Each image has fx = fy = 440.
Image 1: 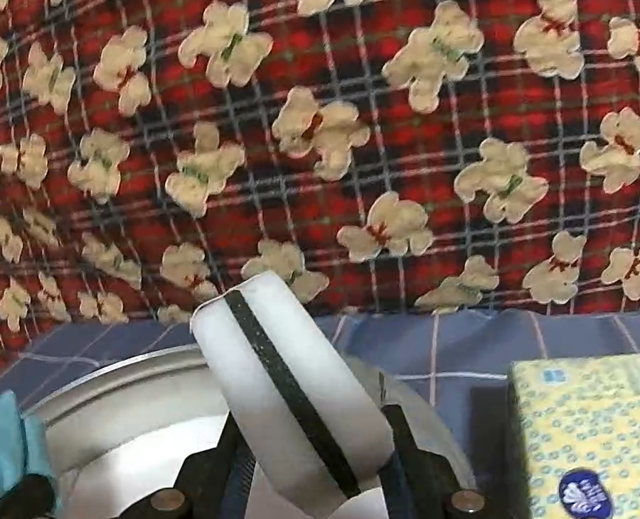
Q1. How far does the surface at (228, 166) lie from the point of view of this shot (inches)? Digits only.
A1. 13.7

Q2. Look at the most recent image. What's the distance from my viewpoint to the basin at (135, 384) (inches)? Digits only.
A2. 10.4

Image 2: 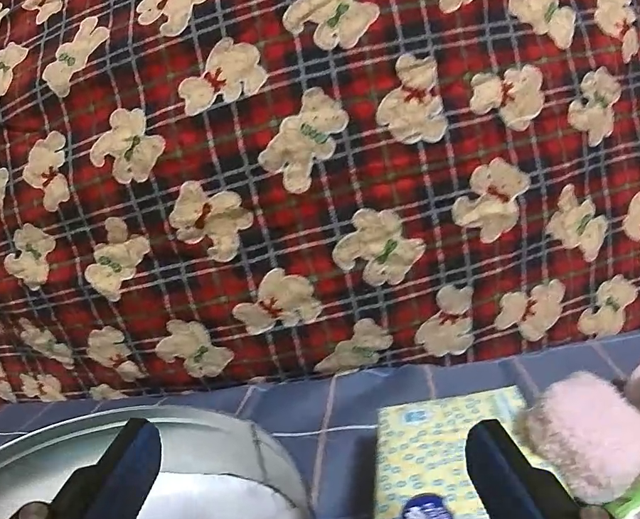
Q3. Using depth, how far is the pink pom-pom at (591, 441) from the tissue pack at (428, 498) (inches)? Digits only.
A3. 3.2

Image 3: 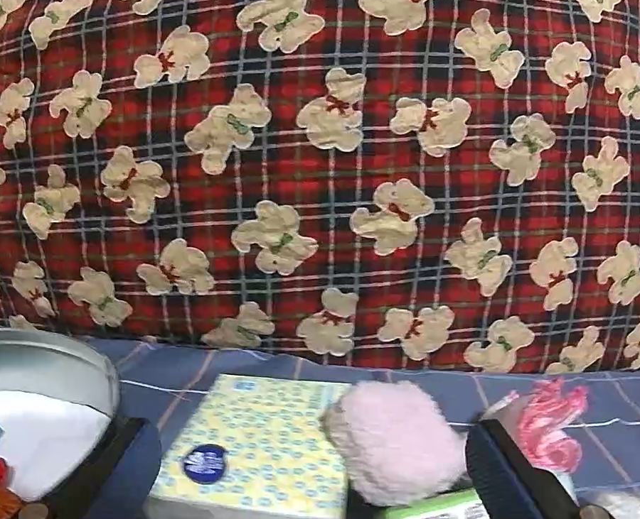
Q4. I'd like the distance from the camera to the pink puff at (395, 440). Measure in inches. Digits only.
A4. 7.7

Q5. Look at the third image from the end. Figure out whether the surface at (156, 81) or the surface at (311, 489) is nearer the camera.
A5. surface at (311, 489)

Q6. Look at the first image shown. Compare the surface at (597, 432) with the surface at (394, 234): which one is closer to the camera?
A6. surface at (597, 432)

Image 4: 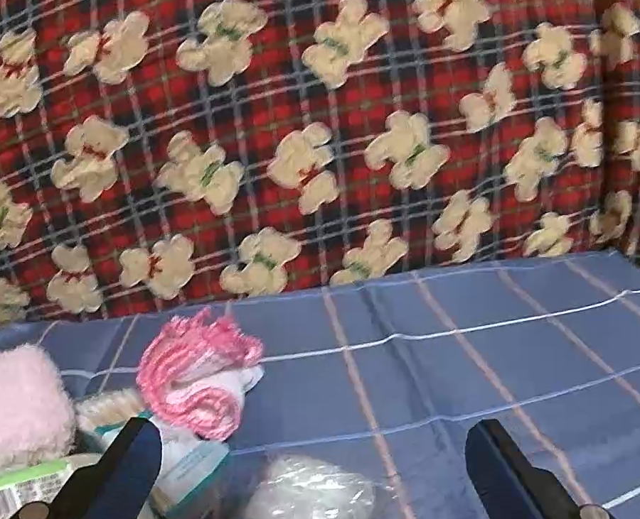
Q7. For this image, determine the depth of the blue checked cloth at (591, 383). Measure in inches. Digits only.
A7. 9.7

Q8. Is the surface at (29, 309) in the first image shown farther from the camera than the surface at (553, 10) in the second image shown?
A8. Yes

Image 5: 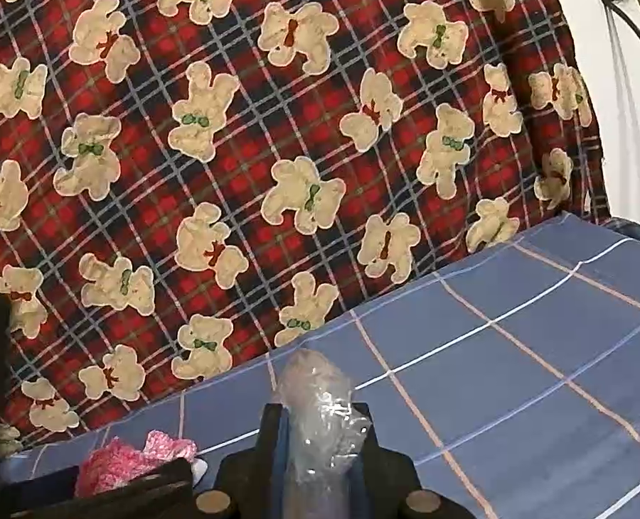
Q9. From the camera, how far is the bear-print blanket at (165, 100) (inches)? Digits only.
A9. 13.3

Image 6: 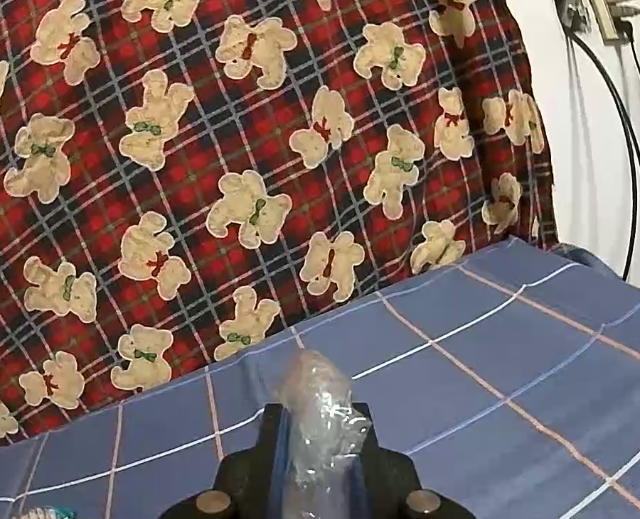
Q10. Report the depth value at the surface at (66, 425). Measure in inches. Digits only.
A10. 13.9

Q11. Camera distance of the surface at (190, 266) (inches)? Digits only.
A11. 14.9

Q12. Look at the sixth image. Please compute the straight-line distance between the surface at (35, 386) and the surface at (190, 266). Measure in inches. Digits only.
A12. 7.9

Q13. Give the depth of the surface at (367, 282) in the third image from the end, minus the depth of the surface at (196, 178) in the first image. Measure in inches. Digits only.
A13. 2.3

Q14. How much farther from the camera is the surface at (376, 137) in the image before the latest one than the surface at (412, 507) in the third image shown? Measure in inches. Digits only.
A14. 8.1

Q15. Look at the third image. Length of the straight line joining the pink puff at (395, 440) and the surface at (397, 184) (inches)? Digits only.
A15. 10.0

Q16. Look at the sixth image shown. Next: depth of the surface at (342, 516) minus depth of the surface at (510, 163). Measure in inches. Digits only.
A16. -13.2

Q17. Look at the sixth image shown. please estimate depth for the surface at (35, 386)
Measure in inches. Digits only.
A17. 13.7

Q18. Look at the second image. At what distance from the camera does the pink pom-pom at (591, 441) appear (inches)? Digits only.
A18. 6.3

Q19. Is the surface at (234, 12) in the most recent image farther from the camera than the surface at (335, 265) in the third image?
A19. No

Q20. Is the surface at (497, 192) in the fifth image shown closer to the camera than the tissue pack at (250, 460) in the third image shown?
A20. No

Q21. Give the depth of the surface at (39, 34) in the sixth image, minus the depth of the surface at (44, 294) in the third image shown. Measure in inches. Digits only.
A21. -5.9

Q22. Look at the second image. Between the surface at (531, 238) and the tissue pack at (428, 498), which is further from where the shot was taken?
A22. surface at (531, 238)

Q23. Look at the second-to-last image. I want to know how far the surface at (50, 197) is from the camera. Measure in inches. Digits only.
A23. 12.6

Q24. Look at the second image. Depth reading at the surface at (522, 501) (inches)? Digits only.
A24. 2.9

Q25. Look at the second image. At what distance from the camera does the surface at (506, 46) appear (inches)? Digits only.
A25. 12.9

